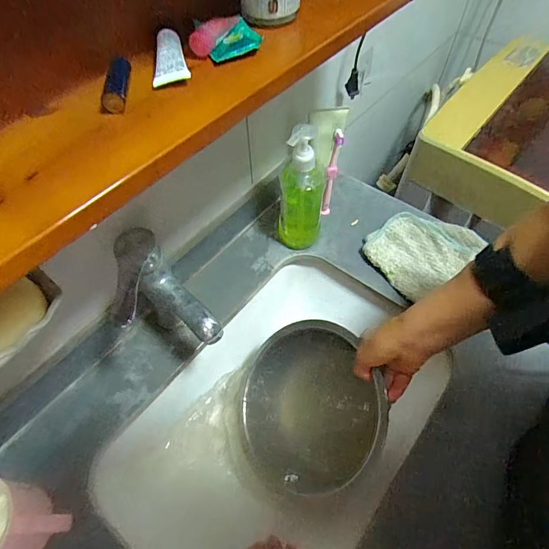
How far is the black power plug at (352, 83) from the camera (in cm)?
62.8
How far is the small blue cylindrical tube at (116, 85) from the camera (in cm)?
28.1
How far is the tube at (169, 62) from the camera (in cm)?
29.9
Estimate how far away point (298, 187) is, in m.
0.51
